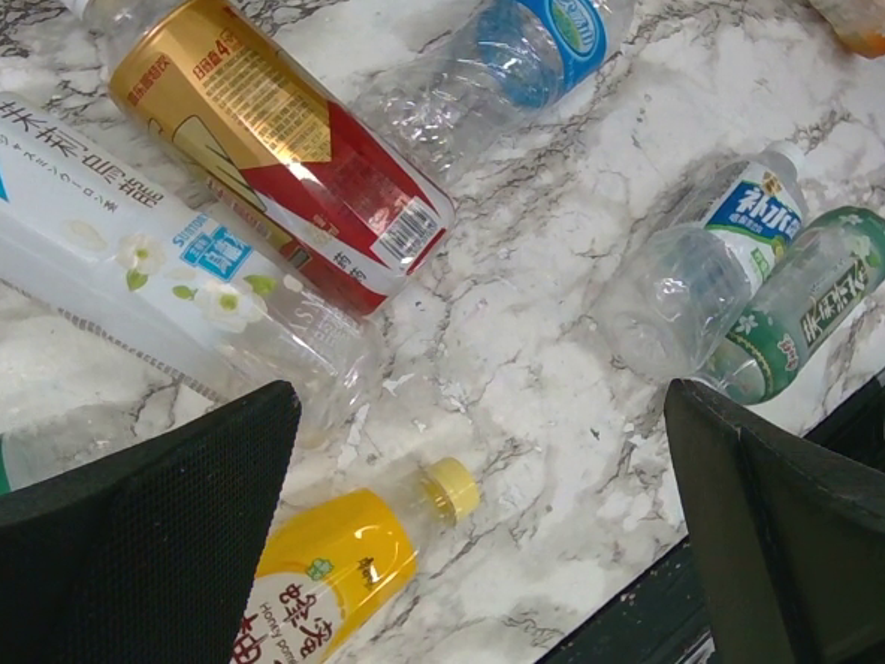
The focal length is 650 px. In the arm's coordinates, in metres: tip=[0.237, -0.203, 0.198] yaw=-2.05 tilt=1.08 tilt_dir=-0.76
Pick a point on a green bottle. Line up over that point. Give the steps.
Green bottle: at (837, 260)
Where the gripper would land: (339, 397)
Offset right in the image: about 0.326 m
Offset up in the image: about 0.090 m
Image right, in the arm's axes = (cos(yaw), sin(yaw)) = (cos(-2.05), sin(-2.05)) = (-0.461, -0.887)
Image up, in the arm's axes = (-sin(yaw), cos(yaw)) = (0.887, -0.461)
Move = offset right * image right + offset up * image up = 0.326 * (-0.461, -0.887) + 0.090 * (0.887, -0.461) = (-0.070, -0.331) m
Target = tip + move = (0.237, -0.203) + (-0.070, -0.331) = (0.167, -0.534) m
Distance to move = sqrt((-0.070)^2 + (-0.331)^2) = 0.338 m
Lined up before the move (within 0.02 m)? 0.338 >= 0.02, so no
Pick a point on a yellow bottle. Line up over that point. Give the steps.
Yellow bottle: at (340, 555)
Where the gripper would land: (339, 397)
Offset right in the image: about 0.005 m
Offset up in the image: about -0.064 m
Image right, in the arm's axes = (cos(yaw), sin(yaw)) = (cos(-2.05), sin(-2.05)) = (-0.461, -0.887)
Image up, in the arm's axes = (-sin(yaw), cos(yaw)) = (0.887, -0.461)
Move = offset right * image right + offset up * image up = 0.005 * (-0.461, -0.887) + (-0.064) * (0.887, -0.461) = (-0.059, 0.025) m
Target = tip + move = (0.237, -0.203) + (-0.059, 0.025) = (0.178, -0.178) m
Distance to move = sqrt((-0.059)^2 + 0.025^2) = 0.064 m
Lined up before the move (within 0.02 m)? 0.064 >= 0.02, so no
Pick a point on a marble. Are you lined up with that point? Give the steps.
Marble: at (731, 77)
Where the gripper would land: (339, 397)
Offset right in the image: about 0.301 m
Offset up in the image: about 0.242 m
Image right, in the arm's axes = (cos(yaw), sin(yaw)) = (cos(-2.05), sin(-2.05)) = (-0.461, -0.887)
Image up, in the arm's axes = (-sin(yaw), cos(yaw)) = (0.887, -0.461)
Move = offset right * image right + offset up * image up = 0.301 * (-0.461, -0.887) + 0.242 * (0.887, -0.461) = (0.076, -0.379) m
Target = tip + move = (0.237, -0.203) + (0.076, -0.379) = (0.313, -0.582) m
Distance to move = sqrt(0.076^2 + (-0.379)^2) = 0.387 m
Lined up (within 0.02 m)? 0.387 >= 0.02, so no
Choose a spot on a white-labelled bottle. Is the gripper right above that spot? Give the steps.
White-labelled bottle: at (674, 298)
Where the gripper would land: (339, 397)
Offset right in the image: about 0.179 m
Offset up in the image: about 0.055 m
Image right, in the arm's axes = (cos(yaw), sin(yaw)) = (cos(-2.05), sin(-2.05)) = (-0.461, -0.887)
Image up, in the arm's axes = (-sin(yaw), cos(yaw)) = (0.887, -0.461)
Move = offset right * image right + offset up * image up = 0.179 * (-0.461, -0.887) + 0.055 * (0.887, -0.461) = (-0.034, -0.184) m
Target = tip + move = (0.237, -0.203) + (-0.034, -0.184) = (0.203, -0.387) m
Distance to move = sqrt((-0.034)^2 + (-0.184)^2) = 0.187 m
Lined up (within 0.02 m)? 0.187 >= 0.02, so no
